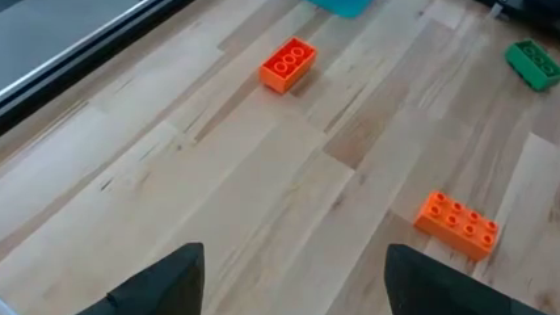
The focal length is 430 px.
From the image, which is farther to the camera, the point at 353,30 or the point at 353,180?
the point at 353,30

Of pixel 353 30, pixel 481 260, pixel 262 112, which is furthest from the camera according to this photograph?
pixel 353 30

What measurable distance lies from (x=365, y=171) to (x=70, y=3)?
1870mm

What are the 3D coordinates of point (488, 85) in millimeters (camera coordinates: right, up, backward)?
(240, 82, -506)

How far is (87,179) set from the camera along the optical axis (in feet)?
1.160

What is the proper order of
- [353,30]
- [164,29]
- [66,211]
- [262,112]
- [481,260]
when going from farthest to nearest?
1. [353,30]
2. [164,29]
3. [262,112]
4. [481,260]
5. [66,211]

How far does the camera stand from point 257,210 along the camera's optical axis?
0.361m

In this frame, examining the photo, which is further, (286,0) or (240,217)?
(286,0)

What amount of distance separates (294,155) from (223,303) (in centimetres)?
15.5

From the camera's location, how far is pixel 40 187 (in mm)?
341

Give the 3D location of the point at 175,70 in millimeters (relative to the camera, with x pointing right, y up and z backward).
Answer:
(-109, 90, -444)

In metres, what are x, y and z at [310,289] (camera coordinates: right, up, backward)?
(0.023, -0.103, -0.326)

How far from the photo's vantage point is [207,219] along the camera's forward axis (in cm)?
34.8

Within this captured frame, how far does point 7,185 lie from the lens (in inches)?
13.28

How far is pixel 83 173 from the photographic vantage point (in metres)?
0.356

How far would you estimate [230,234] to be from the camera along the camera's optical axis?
13.55 inches

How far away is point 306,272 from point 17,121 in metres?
0.288

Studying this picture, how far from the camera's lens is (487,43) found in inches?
21.86

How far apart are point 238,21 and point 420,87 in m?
0.221

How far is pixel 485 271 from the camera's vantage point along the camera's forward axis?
0.360 meters

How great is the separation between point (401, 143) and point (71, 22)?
69.10 inches

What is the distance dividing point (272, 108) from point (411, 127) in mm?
145

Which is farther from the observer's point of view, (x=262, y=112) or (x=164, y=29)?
(x=164, y=29)
